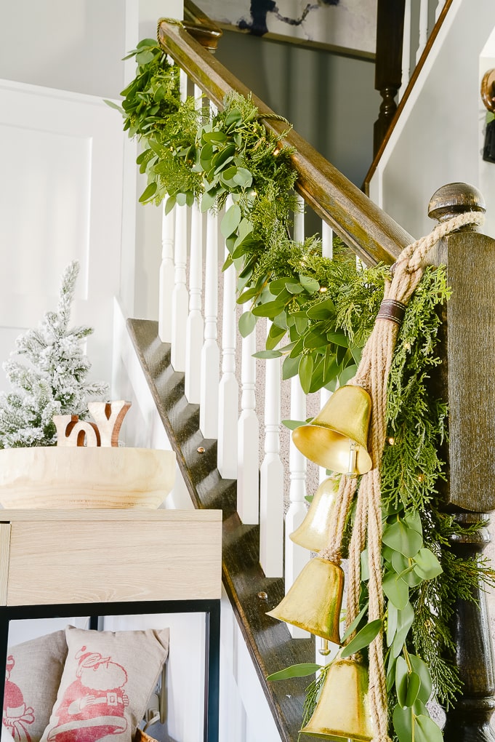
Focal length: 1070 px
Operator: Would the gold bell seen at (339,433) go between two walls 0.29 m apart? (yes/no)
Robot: Yes.
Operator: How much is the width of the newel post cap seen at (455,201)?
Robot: 0.08 m.
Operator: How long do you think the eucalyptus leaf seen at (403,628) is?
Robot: 0.08 m.
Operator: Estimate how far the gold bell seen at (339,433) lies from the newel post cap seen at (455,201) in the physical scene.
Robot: 0.38 m.
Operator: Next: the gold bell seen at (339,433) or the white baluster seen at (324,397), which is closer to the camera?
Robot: The gold bell.
